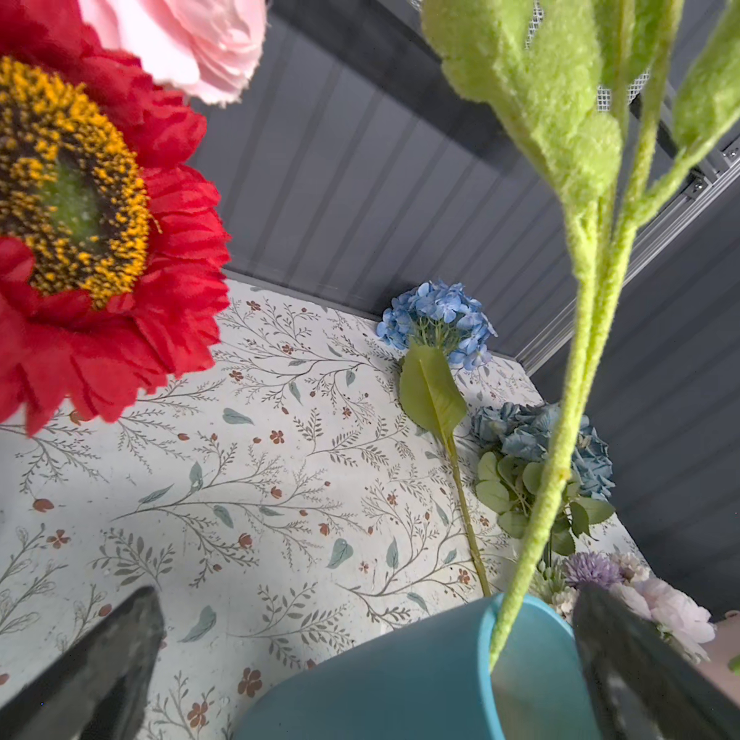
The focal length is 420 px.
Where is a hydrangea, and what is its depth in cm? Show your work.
Position in the image: (433, 317)
Edge pixels: (392, 304), (493, 336)
Size in the image = sqrt((493 - 392)^2 + (336 - 304)^2) = 106 px
Actual size ≈ 16.2 cm
Depth = focal length * actual size / size in the image = 420 * 16.2 / 106 = 64.2 cm
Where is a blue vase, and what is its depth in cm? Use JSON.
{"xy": [412, 684], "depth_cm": 15.4}
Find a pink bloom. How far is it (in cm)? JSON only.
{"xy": [194, 39], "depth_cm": 11.2}
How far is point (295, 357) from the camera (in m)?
0.529
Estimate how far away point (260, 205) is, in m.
0.551
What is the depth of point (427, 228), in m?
0.645
